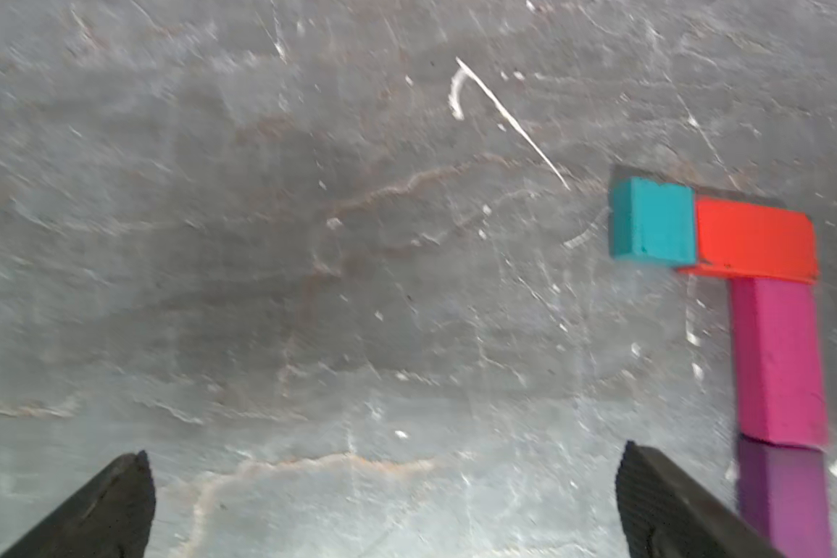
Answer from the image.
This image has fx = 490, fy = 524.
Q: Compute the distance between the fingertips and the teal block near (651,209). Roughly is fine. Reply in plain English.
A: 16cm.
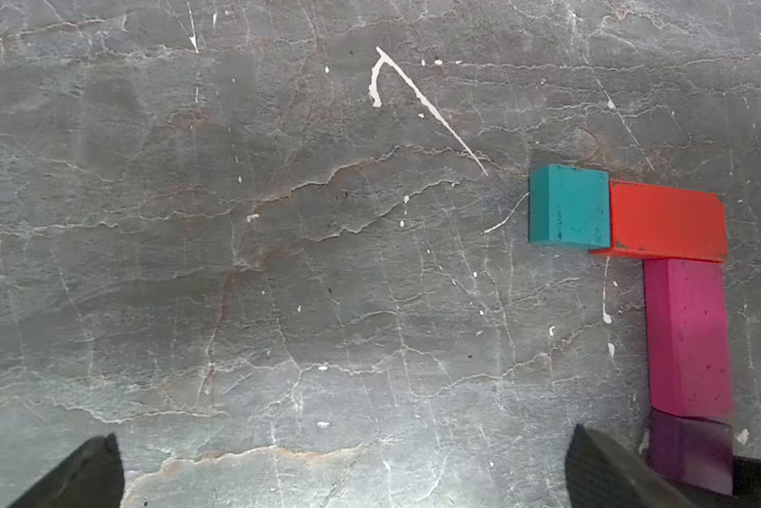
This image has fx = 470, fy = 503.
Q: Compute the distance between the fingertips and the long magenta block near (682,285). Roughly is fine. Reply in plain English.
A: 18cm.
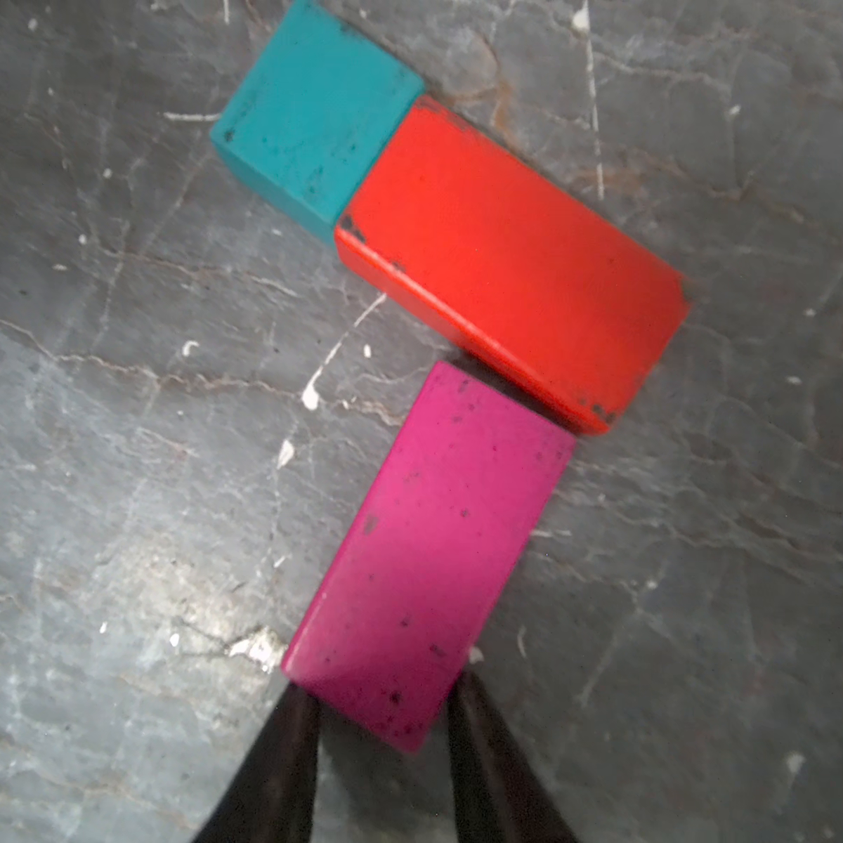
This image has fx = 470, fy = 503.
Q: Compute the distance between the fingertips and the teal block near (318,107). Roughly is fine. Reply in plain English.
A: 10cm.
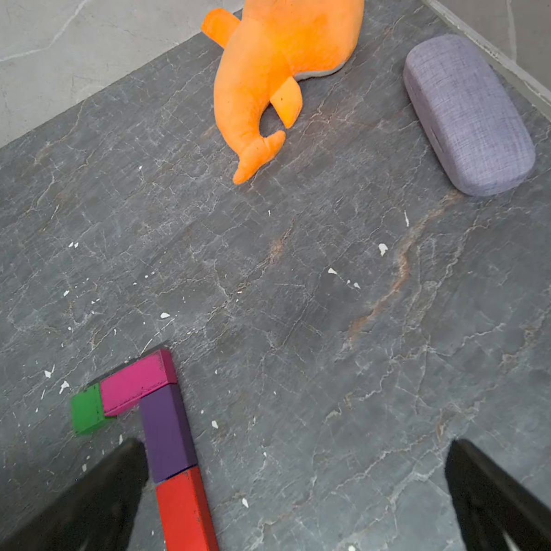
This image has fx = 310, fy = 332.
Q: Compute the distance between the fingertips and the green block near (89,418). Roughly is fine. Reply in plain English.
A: 25cm.
